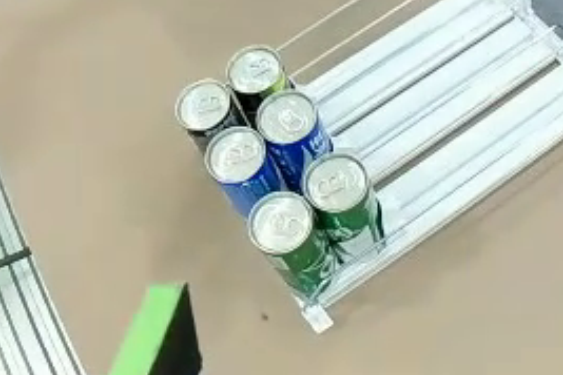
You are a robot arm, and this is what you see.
1. What would you say the width of the green can at (x=336, y=184) is?
Just about 48 mm.
